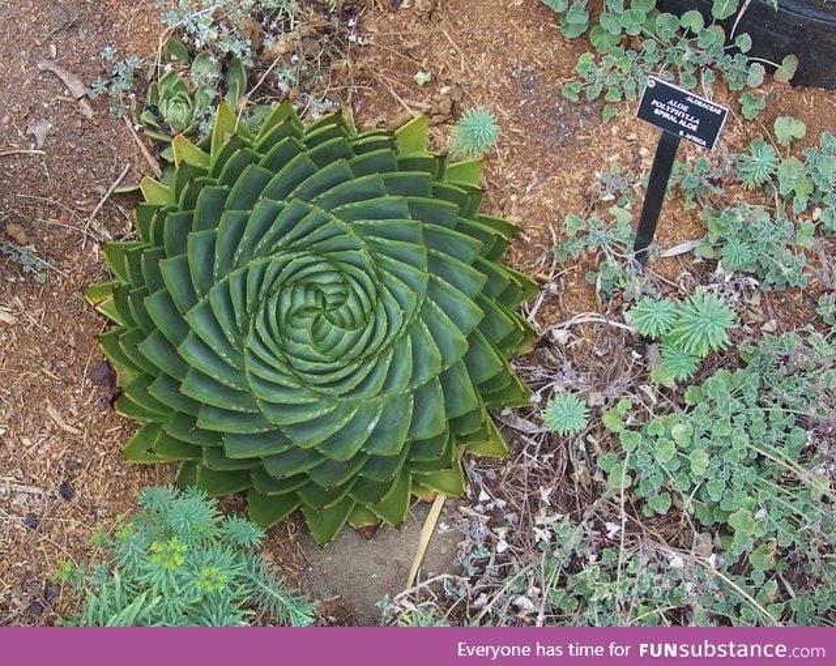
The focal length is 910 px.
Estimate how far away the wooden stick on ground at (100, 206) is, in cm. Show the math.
Edges: (129, 163), (81, 246)
Real size ≈ 28.4 cm
Apparent size = √((129 − 81)² + (246 − 163)²) = 96 px
Depth = focal length × real size / apparent size = 910 × 28.4 / 96 = 269.2 cm
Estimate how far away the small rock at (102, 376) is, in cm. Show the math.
Edges: (105, 361), (105, 388)
Real size ≈ 7.7 cm
Apparent size = 388 − 361 = 27 px
Depth = focal length × real size / apparent size = 910 × 7.7 / 27 = 259.5 cm
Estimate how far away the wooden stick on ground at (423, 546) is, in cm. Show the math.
Edges: (441, 494), (406, 589)
Real size ≈ 29.8 cm
Apparent size = √((441 − 406)² + (589 − 494)²) = 101 px
Depth = focal length × real size / apparent size = 910 × 29.8 / 101 = 268.5 cm
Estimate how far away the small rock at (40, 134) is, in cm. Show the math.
Edges: (39, 120), (39, 148)
Real size ≈ 8.5 cm
Apparent size = 148 − 120 = 28 px
Depth = focal length × real size / apparent size = 910 × 8.5 / 28 = 276.2 cm
